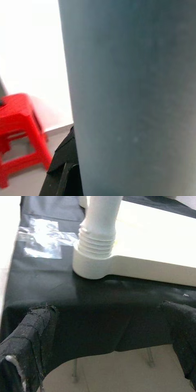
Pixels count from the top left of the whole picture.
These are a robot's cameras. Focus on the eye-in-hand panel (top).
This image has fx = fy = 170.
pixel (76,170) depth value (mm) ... 66
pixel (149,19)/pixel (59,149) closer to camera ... pixel (149,19)
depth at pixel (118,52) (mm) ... 45
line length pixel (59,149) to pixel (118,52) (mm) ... 59
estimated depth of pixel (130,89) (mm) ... 46
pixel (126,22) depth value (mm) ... 42
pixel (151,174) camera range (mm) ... 52
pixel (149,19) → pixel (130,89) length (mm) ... 19
